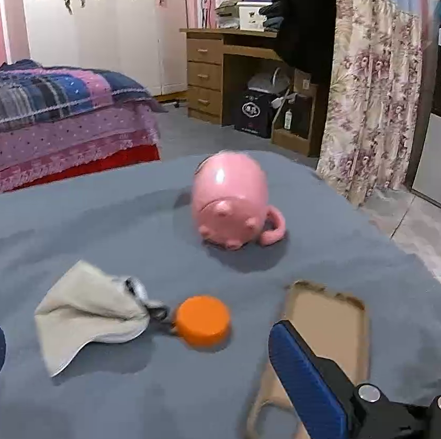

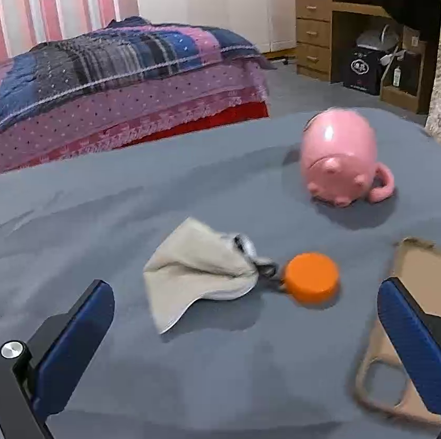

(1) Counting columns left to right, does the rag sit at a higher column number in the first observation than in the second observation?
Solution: No
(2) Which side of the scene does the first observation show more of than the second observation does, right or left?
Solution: Right
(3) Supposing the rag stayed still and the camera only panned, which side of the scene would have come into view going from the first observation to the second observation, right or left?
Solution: Left
